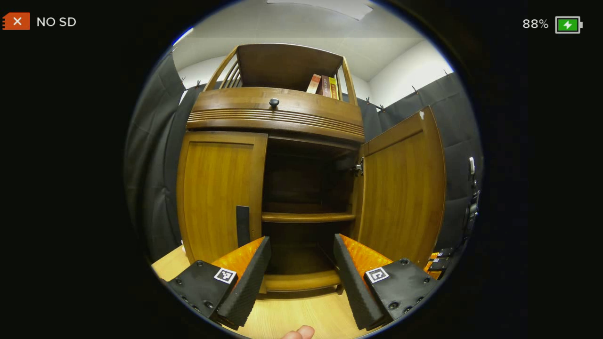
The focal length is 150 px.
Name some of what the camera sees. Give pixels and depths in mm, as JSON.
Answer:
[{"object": "shelf", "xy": [306, 217], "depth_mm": 379}, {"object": "dark bar handle", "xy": [242, 226], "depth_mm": 290}, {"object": "wooden shoe cabinet", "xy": [278, 113], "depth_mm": 352}]

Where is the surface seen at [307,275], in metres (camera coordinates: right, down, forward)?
(0.024, 0.415, 0.415)

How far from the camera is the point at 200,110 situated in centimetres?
30.3

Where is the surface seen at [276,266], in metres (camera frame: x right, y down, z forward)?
(-0.092, 0.405, 0.458)

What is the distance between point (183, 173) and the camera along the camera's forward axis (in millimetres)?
295

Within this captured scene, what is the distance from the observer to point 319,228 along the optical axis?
0.752 metres

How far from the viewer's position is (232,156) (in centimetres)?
33.0

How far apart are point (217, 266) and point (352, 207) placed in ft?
1.626

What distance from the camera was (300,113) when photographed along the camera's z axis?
371 millimetres

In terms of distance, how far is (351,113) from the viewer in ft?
1.425

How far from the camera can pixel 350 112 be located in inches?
17.12

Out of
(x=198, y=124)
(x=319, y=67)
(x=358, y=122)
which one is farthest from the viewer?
(x=319, y=67)

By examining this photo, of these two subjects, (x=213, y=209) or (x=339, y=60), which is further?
(x=339, y=60)

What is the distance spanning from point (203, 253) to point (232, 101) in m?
0.482

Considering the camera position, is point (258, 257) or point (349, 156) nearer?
point (258, 257)

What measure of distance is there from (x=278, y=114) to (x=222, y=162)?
0.194 meters

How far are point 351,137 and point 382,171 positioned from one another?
14.4 centimetres

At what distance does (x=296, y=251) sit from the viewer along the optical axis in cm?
64.9
